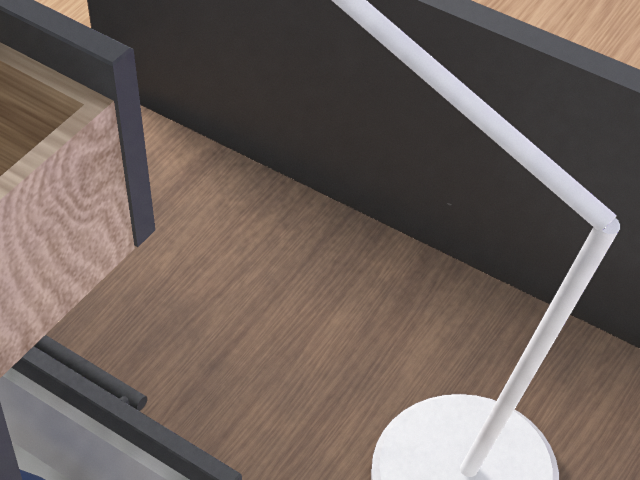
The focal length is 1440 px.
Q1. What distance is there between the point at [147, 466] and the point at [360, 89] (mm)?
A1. 340 millimeters.

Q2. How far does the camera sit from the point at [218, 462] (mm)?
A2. 844 millimeters.

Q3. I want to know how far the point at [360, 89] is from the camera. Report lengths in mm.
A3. 1056 millimeters.

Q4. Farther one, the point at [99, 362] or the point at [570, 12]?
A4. The point at [570, 12].

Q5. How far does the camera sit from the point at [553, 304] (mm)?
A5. 781 millimeters.

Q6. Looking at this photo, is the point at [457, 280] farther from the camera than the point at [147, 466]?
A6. Yes.

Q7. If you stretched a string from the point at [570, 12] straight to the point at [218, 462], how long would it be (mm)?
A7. 1807 millimeters.

